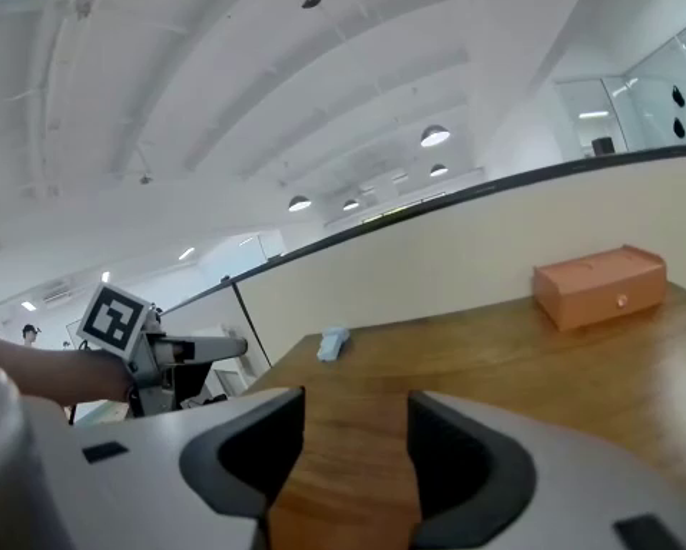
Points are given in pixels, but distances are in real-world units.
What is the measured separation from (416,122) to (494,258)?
4750 millimetres

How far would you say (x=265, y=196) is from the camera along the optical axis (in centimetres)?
504.7

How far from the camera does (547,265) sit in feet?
1.159

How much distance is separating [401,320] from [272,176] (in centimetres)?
516.1

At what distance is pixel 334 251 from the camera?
608 millimetres

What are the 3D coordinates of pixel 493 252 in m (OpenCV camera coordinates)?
(0.341, -0.053, 0.427)

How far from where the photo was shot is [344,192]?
6.011 metres

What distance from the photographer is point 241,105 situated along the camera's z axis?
108.98 inches

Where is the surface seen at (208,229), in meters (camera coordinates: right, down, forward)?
(-2.870, -0.975, 4.187)

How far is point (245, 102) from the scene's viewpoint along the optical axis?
2742mm

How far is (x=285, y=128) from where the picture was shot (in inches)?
136.51

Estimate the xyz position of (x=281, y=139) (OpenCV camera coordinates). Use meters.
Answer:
(-1.193, -2.593, 3.715)

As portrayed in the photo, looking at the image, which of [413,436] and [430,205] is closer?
[413,436]

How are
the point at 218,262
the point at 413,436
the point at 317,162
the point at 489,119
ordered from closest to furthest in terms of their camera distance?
the point at 413,436, the point at 489,119, the point at 317,162, the point at 218,262

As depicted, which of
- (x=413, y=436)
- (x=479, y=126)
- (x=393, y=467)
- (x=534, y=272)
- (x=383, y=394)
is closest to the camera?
(x=413, y=436)

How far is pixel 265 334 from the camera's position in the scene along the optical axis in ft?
2.745

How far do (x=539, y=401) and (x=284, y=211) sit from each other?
592.5cm

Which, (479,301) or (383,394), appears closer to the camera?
(383,394)

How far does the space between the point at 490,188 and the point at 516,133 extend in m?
3.731

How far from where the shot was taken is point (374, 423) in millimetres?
265

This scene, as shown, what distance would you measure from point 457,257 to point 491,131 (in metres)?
4.400

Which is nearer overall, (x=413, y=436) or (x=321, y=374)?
(x=413, y=436)

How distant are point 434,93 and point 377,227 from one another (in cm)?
438.4
